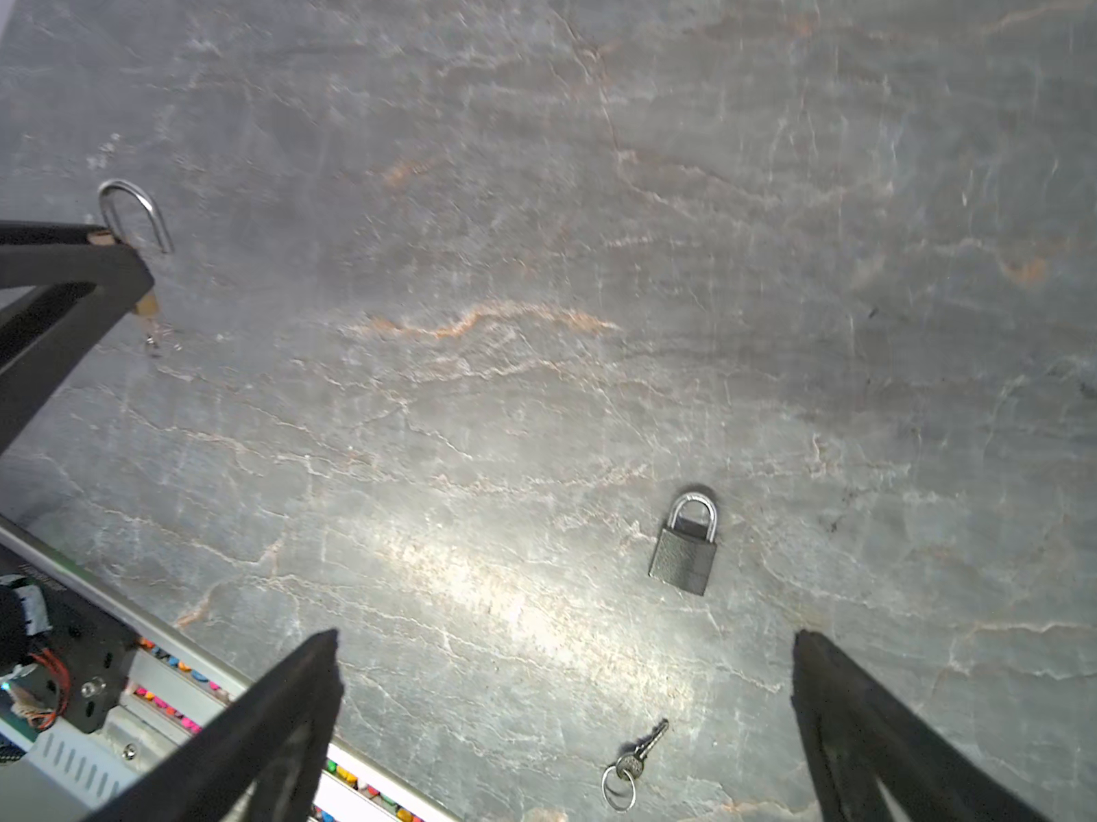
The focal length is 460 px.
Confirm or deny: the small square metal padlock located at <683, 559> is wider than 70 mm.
no
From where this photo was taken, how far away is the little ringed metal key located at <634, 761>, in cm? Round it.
27 cm
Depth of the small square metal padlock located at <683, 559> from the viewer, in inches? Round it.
10 in
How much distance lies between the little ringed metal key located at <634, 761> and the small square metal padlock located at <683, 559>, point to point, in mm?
116 mm
